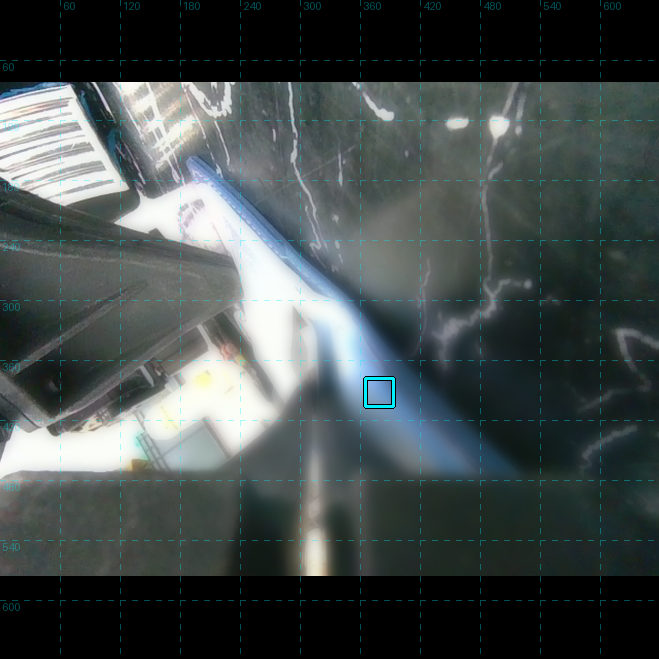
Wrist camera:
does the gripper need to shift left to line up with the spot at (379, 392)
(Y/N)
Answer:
N
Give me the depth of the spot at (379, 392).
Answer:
0.104 metres
